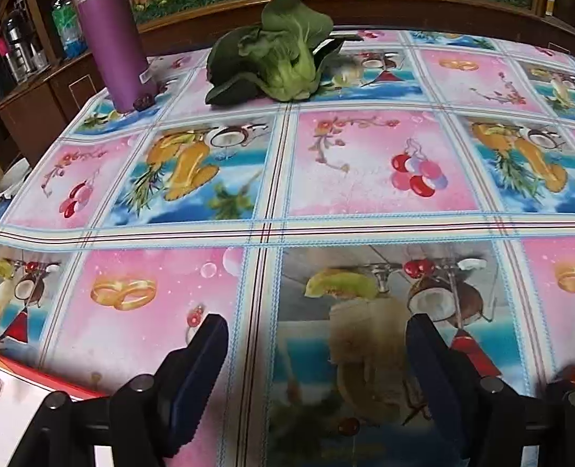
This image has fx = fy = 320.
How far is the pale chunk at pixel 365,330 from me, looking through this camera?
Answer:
approx. 14.6 cm
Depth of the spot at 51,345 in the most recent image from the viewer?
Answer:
approx. 16.2 cm
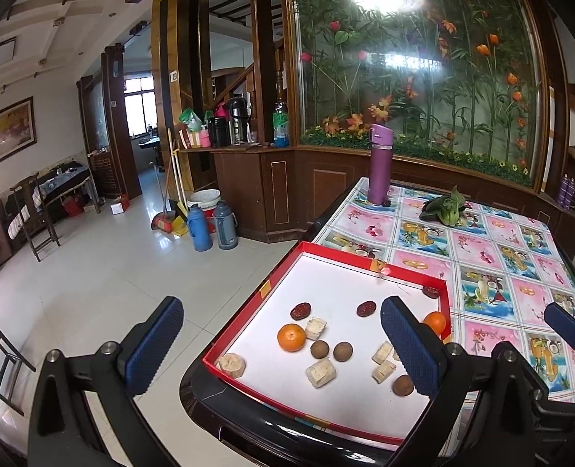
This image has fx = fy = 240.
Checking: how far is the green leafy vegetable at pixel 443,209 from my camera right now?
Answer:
approx. 50.7 cm
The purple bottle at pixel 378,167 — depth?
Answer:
approx. 58.9 cm
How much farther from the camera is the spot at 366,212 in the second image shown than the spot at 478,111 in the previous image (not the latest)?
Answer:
33.6 cm
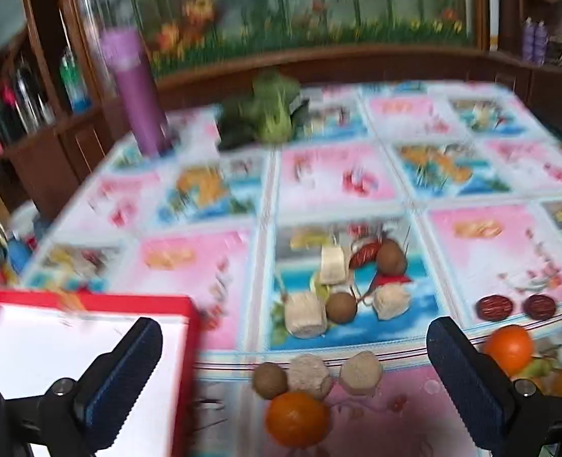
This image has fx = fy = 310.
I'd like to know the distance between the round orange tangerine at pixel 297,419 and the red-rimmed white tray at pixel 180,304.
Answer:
approx. 11.6 cm
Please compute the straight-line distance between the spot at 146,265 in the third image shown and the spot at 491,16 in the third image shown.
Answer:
approx. 174.5 cm
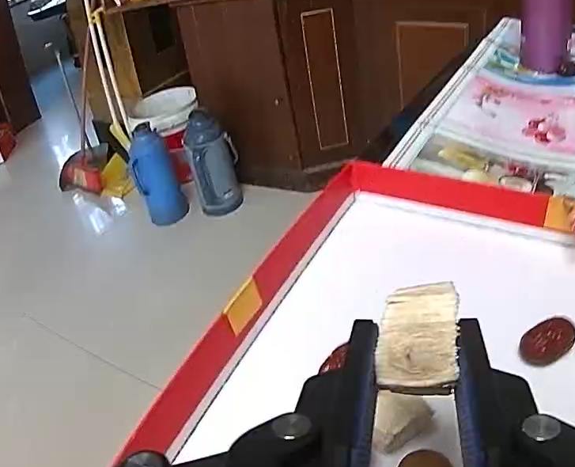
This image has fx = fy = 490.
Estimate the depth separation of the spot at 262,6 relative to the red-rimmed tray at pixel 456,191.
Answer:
approx. 108.9 cm
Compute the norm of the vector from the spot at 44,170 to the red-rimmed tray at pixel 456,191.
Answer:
approx. 263.1 cm
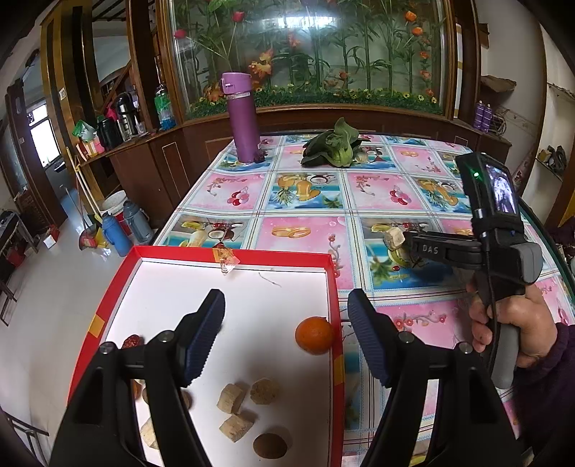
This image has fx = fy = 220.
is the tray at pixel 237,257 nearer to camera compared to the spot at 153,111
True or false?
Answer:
true
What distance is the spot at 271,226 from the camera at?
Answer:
approx. 32.5 cm
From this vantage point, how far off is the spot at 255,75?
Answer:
approx. 103.3 cm
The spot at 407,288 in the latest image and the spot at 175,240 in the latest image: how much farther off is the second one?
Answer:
approx. 8.2 cm
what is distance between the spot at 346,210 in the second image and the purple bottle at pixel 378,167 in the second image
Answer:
approx. 15.5 cm
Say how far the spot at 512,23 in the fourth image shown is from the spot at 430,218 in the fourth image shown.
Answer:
approx. 49.1 cm
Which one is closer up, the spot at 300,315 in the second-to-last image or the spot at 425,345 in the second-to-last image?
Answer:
the spot at 425,345 in the second-to-last image
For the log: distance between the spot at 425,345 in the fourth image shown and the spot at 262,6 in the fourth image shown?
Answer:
approx. 145.3 cm
